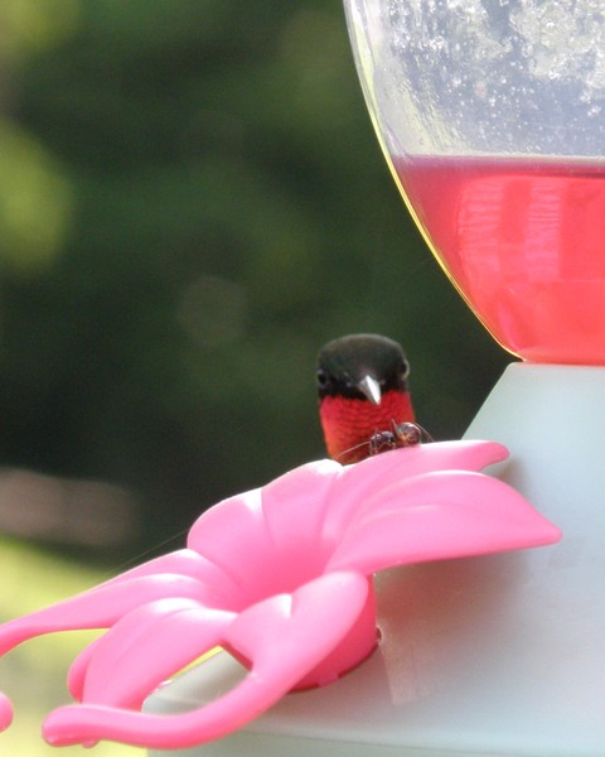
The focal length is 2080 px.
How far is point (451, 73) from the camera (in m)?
0.16
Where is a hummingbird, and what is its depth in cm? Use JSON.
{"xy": [363, 396], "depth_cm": 25.5}
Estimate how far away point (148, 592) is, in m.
0.15
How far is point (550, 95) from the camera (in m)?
0.16
